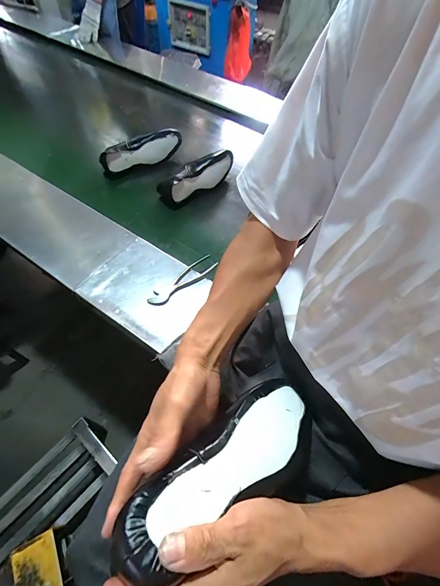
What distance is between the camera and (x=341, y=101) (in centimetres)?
24.5

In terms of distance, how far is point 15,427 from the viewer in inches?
47.12

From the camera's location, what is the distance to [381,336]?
270mm

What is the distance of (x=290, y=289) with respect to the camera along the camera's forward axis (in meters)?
0.39

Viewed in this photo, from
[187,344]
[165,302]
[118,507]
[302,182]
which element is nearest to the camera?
[118,507]

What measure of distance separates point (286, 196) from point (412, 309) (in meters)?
0.19

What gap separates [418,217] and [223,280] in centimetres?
22.8

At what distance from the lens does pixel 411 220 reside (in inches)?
8.53

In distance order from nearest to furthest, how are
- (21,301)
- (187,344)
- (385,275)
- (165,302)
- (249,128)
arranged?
(385,275), (187,344), (165,302), (21,301), (249,128)

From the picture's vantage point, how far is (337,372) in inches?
13.15

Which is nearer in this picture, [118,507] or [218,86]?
[118,507]

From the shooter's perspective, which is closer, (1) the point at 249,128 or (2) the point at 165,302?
(2) the point at 165,302

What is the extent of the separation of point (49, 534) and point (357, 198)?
0.95 meters

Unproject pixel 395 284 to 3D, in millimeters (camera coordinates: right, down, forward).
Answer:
(146, -7, 243)

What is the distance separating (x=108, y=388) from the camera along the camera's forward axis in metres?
1.27

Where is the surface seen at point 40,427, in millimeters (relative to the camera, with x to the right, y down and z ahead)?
(-743, 559, 1214)

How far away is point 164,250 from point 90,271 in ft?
0.65

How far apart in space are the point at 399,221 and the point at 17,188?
1.25 meters

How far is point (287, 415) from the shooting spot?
35.6 centimetres

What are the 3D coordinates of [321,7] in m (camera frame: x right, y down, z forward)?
(0.479, -1.354, 1.389)

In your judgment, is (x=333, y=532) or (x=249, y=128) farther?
(x=249, y=128)

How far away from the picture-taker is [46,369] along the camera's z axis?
51.26 inches

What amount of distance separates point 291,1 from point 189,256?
1578mm
